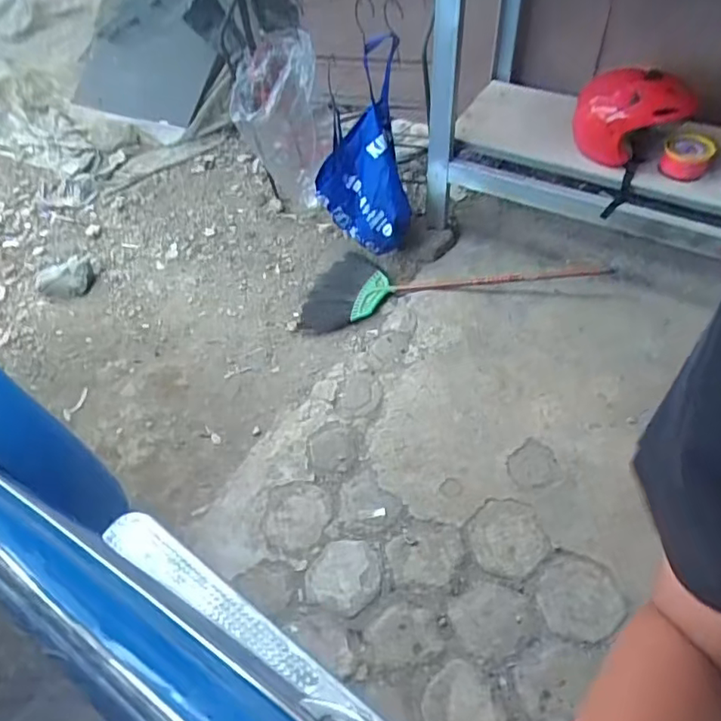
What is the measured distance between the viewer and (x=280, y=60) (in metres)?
1.805

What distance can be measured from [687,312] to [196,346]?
1.567 metres

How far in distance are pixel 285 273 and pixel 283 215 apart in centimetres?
32.4

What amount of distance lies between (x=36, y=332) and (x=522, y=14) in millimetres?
1892

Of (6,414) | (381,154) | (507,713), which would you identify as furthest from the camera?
(381,154)

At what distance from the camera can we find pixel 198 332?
2.104m

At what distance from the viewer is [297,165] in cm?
234.5

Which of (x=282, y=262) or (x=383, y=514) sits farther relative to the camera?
(x=282, y=262)

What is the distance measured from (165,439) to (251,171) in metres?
1.243

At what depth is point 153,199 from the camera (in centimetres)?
254.0

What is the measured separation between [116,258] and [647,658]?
242.2 centimetres

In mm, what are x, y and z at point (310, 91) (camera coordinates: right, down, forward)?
(-160, -858, 1890)

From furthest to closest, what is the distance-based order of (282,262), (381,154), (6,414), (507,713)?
(282,262) → (381,154) → (6,414) → (507,713)

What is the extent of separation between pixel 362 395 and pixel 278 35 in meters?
1.127

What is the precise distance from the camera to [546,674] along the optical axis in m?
1.294

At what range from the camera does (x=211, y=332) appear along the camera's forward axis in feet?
6.854

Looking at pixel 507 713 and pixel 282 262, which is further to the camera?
pixel 282 262

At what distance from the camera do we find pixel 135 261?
7.761ft

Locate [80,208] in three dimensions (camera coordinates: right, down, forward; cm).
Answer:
(-118.4, -64.4, 250.9)

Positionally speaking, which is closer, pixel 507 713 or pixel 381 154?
pixel 507 713

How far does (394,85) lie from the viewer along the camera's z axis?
1717 millimetres

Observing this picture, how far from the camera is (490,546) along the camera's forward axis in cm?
147.3

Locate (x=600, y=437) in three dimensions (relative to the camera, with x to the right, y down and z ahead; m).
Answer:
(0.652, 0.208, 1.612)
